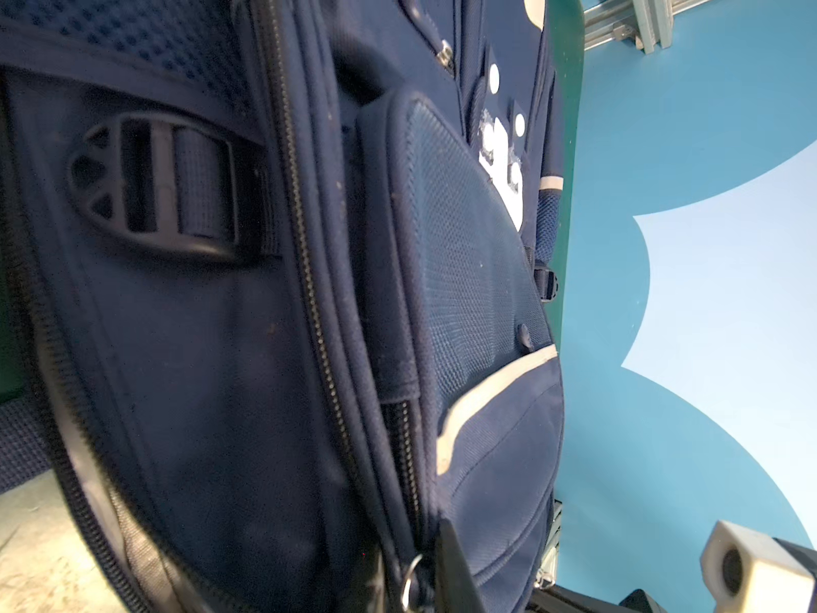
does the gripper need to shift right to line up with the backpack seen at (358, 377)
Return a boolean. False
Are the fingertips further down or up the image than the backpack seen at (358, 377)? Down
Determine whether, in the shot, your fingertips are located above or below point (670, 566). Above
